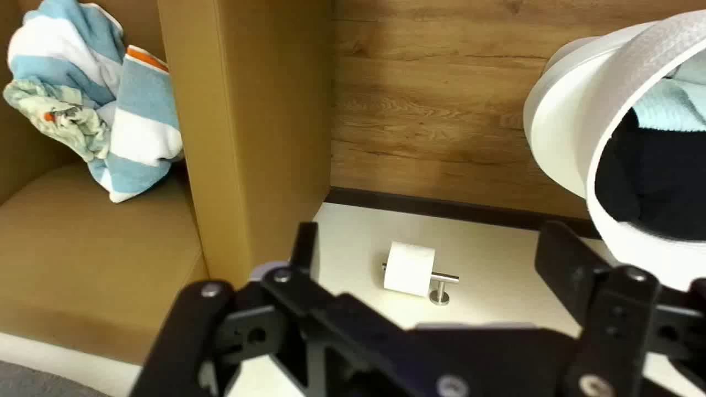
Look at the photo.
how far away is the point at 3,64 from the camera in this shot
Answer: 92 centimetres
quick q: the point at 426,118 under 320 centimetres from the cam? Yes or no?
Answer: yes
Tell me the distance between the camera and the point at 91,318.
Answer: 77 centimetres
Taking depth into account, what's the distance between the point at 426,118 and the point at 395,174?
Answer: 23 centimetres
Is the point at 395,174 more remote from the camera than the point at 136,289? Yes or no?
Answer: yes
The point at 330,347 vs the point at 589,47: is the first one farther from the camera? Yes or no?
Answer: no
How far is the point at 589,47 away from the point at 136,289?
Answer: 99 centimetres
